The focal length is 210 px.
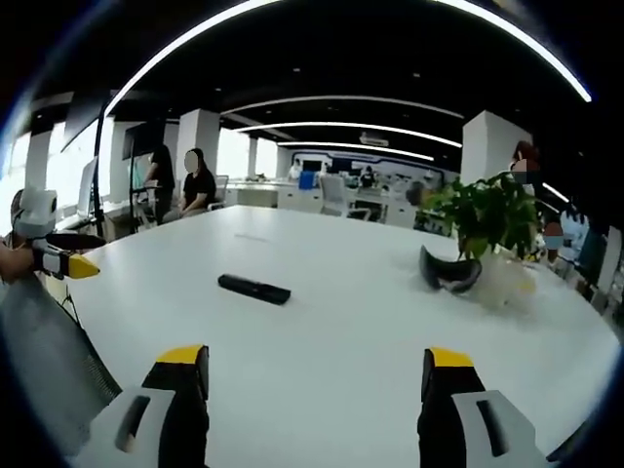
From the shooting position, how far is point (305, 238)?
0.720m

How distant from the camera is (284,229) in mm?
804

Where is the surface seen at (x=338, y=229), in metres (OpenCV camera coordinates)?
(0.110, -0.088, 0.879)

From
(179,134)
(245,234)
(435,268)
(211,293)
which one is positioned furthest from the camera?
(179,134)

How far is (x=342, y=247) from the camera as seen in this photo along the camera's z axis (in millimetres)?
664

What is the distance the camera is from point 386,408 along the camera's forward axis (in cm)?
16.7

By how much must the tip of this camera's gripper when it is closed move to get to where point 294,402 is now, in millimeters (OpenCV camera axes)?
(-31, 107, 48)

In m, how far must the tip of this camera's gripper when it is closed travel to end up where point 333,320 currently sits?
0.201

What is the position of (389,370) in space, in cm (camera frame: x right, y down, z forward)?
(9.9, 15.6, 22.2)

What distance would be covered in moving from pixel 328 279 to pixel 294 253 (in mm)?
164

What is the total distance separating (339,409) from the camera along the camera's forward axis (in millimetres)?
170

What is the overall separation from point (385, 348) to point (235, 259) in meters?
0.405

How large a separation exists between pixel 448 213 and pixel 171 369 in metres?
0.608

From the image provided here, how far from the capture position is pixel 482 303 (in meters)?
0.362

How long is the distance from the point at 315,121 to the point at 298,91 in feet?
4.817

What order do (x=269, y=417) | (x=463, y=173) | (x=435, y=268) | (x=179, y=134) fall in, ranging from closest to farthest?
(x=269, y=417) < (x=435, y=268) < (x=463, y=173) < (x=179, y=134)

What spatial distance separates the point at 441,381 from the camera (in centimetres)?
6.5

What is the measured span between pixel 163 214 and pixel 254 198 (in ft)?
4.922

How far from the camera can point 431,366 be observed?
0.078m

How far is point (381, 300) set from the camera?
38.0 cm

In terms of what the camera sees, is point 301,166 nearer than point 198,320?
No

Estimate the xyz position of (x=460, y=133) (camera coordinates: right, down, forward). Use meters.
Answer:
(2.942, -2.338, 2.818)

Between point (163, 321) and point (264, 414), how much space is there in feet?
0.721

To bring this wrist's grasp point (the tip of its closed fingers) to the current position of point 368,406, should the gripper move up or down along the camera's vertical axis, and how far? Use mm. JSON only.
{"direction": "down", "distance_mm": 115}

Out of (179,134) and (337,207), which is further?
(179,134)

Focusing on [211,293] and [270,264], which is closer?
[211,293]

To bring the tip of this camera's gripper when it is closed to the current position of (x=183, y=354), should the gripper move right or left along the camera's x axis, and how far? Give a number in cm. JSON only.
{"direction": "left", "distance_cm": 7.8}
